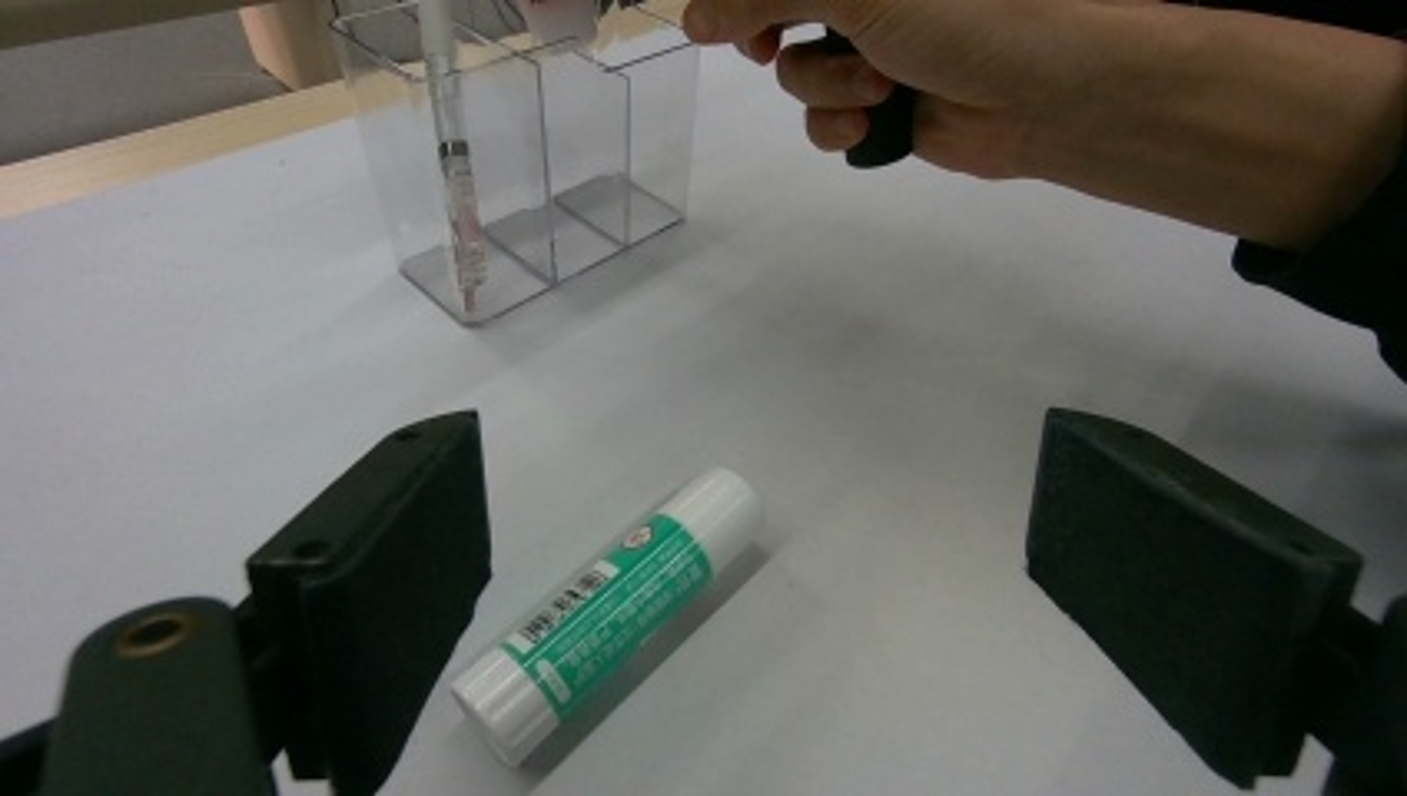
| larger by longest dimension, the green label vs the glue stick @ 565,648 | The glue stick. |
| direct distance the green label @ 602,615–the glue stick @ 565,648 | 0.012 metres. |
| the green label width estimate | 0.022 metres. |
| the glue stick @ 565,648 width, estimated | 0.025 metres. |
